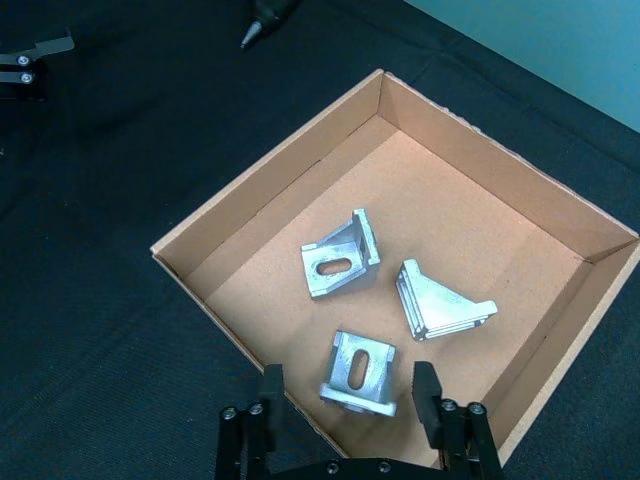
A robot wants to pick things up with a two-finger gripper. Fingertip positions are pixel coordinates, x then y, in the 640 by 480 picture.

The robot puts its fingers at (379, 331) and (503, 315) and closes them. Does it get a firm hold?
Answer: Yes

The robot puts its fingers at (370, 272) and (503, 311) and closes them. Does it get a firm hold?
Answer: No

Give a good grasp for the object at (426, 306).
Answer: [[387, 261], [486, 347]]

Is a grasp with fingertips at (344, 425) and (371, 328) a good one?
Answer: Yes

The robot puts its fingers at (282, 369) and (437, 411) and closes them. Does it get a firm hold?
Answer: Yes

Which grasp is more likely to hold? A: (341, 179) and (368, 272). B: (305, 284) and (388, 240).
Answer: B

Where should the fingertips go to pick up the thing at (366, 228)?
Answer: [[335, 215], [366, 307]]

